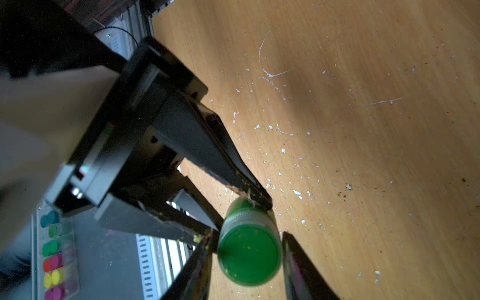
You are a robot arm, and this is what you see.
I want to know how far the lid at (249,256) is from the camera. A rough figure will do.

3 inches

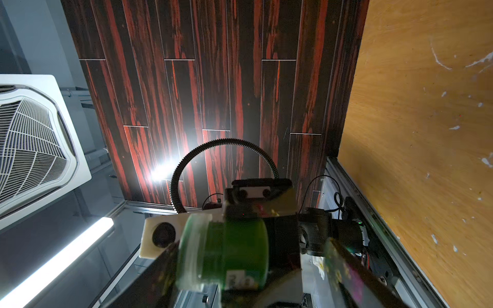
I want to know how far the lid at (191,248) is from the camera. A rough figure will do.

3 inches

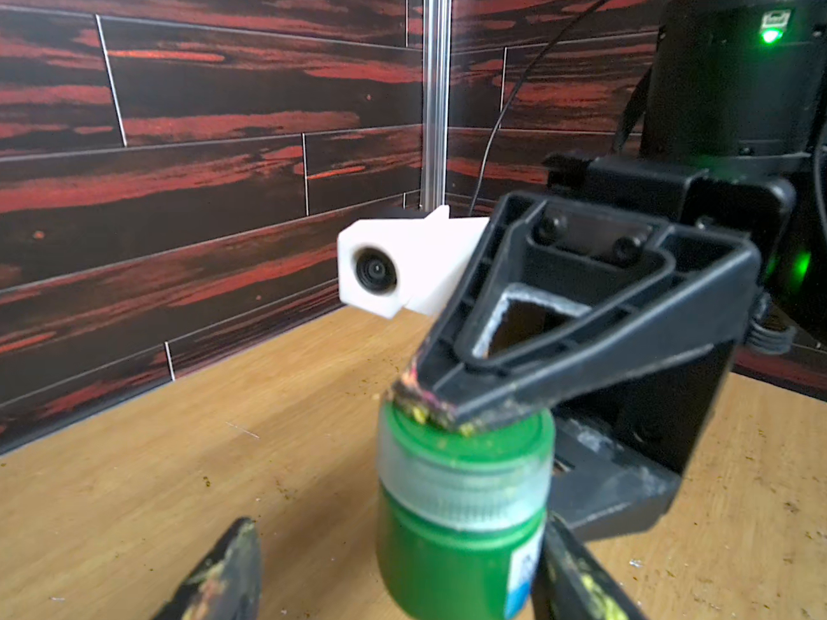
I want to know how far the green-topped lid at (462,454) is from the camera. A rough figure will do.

3 inches

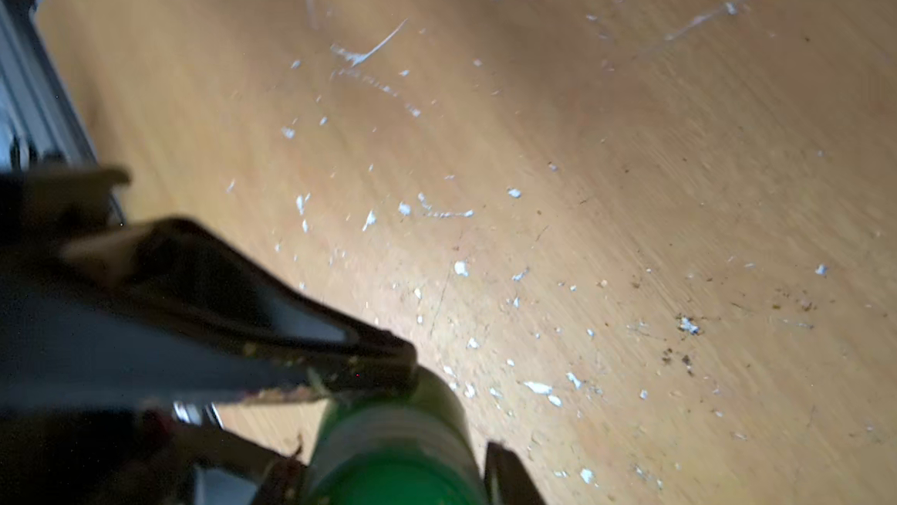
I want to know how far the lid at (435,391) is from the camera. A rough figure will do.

4 inches

